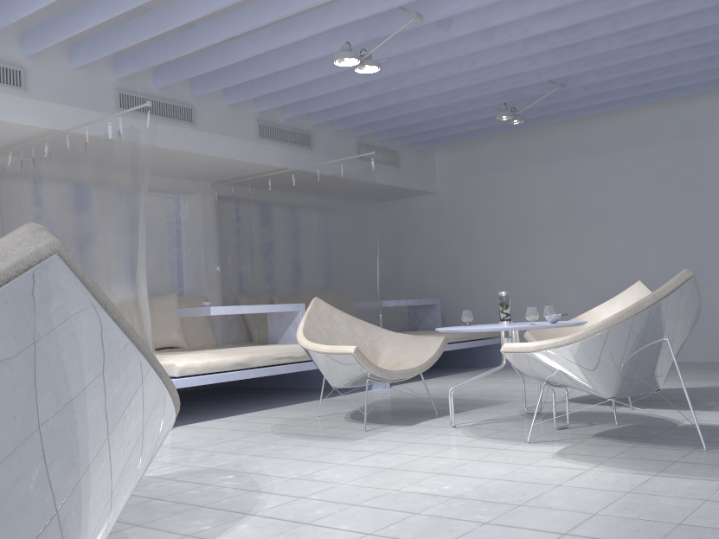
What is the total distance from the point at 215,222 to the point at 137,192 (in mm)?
2890

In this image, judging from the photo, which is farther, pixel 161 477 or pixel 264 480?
pixel 161 477

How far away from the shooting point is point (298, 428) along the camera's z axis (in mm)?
4405

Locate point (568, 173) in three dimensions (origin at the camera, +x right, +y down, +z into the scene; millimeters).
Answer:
(2203, -1015, 8033)

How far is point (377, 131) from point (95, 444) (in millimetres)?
6999

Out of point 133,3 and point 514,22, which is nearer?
point 133,3

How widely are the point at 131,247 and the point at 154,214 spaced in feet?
8.78

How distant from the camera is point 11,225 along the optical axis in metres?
5.66

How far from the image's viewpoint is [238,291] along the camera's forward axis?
293 inches

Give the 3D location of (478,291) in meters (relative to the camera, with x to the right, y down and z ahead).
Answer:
(1.35, 0.25, 8.70)

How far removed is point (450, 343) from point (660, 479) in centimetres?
473

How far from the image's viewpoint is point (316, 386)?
22.0 feet

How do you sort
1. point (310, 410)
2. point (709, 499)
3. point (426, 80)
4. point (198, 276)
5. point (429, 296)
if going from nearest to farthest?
point (709, 499) < point (310, 410) < point (426, 80) < point (198, 276) < point (429, 296)

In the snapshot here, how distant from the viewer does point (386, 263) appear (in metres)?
9.52

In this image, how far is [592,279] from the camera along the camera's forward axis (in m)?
7.86

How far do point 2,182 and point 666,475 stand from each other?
16.2 feet

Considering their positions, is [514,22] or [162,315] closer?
[514,22]

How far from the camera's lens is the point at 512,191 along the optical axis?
8.44m

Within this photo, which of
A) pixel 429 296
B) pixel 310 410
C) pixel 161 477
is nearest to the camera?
pixel 161 477

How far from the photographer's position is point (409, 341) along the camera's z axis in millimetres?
4851

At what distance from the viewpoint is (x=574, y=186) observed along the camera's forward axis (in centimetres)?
798

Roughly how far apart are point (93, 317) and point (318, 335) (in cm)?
384

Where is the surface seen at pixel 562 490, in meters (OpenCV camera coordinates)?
(0.70, 0.76, 2.61)
